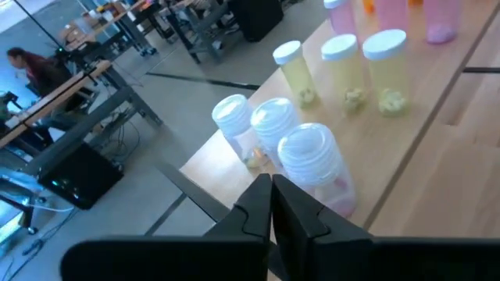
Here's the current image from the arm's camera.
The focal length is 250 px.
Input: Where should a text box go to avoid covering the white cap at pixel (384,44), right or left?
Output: left
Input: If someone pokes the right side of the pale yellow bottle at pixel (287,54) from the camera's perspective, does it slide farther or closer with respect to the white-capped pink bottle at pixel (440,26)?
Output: farther
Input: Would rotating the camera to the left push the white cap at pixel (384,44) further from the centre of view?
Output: yes
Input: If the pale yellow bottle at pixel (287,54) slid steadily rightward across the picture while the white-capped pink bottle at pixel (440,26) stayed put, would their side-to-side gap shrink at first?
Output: yes
